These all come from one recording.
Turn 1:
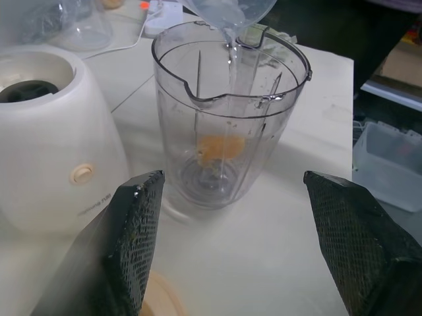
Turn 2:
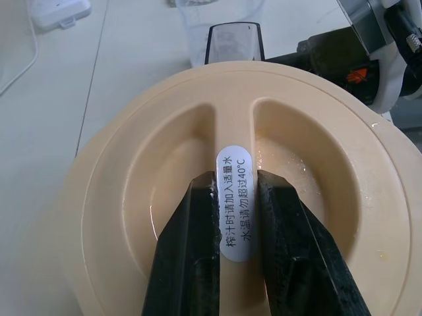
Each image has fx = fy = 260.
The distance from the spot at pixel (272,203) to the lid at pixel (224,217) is 20 mm.
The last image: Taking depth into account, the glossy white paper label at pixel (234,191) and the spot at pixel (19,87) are 371 mm apart.
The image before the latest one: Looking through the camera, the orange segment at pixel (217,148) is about 214 mm away.
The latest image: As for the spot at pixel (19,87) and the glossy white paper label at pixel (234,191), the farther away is the spot at pixel (19,87).
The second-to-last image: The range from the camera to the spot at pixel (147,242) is 78 mm.
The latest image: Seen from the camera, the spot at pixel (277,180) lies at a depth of 85 mm.
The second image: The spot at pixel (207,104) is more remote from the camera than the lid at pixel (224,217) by 27 mm.
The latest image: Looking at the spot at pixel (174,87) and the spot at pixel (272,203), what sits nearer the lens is the spot at pixel (272,203).
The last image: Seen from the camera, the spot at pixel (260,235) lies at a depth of 83 mm.
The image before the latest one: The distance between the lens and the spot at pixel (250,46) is 250 mm.
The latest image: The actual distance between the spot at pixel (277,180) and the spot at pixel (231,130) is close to 29 mm.
